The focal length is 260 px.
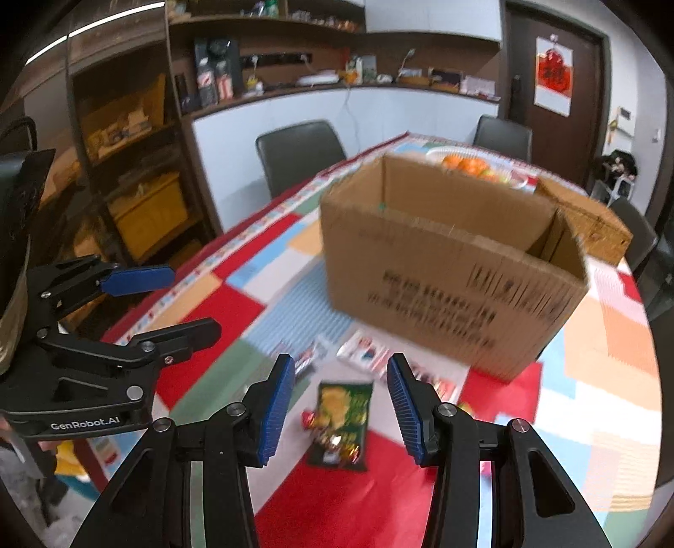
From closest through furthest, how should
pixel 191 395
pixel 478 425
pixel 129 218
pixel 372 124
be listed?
1. pixel 478 425
2. pixel 191 395
3. pixel 129 218
4. pixel 372 124

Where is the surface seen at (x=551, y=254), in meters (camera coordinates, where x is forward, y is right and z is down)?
(0.211, 0.228, -0.039)

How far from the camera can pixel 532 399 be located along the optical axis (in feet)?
0.672

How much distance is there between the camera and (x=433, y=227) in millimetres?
167

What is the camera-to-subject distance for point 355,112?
140.1 centimetres

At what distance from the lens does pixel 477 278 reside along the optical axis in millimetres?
169

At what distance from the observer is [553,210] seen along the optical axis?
0.205 meters

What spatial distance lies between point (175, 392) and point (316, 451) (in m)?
0.178

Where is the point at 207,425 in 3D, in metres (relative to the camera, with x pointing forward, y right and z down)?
(0.067, -0.043, 0.043)

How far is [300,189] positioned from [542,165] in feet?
7.457

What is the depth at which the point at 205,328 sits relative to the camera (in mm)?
126

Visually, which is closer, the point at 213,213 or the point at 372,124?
the point at 213,213

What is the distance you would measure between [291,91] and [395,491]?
1.393m

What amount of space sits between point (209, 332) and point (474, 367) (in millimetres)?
243

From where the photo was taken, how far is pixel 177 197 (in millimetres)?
896

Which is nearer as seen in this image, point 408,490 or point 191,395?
point 408,490

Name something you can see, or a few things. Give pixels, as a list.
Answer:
- wicker box [590,223]

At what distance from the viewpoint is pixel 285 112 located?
987 mm
